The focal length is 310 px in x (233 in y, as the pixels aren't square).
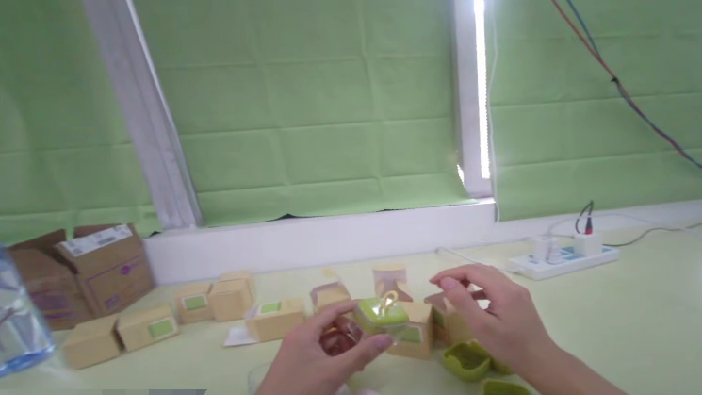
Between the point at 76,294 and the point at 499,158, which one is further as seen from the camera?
the point at 499,158

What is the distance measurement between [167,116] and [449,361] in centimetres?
84.5

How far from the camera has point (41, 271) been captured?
526 millimetres

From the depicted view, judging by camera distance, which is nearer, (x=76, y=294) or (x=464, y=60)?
(x=76, y=294)

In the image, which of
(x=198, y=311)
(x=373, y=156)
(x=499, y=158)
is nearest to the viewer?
(x=198, y=311)

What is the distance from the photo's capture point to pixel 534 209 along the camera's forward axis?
2.462ft

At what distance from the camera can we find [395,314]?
283mm

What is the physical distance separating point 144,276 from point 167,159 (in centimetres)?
35.9

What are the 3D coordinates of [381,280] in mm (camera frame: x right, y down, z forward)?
(46, 162, 445)

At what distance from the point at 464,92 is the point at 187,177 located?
30.22 inches

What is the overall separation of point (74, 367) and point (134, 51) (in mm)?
775

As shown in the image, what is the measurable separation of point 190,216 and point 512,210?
2.642ft

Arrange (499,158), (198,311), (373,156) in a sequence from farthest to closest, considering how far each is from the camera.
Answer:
(373,156), (499,158), (198,311)

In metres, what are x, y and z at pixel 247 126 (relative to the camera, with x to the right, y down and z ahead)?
(-0.258, -0.237, 0.797)

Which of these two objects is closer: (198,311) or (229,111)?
(198,311)

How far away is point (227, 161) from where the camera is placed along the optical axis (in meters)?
0.818

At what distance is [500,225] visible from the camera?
29.63 inches

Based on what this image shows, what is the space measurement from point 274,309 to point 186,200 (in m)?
0.488

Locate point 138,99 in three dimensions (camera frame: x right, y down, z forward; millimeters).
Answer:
(-467, -286, 713)

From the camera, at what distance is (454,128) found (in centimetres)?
83.0

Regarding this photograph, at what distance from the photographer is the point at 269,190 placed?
0.844m

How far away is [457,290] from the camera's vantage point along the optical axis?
27.4cm

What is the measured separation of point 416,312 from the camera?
1.238ft
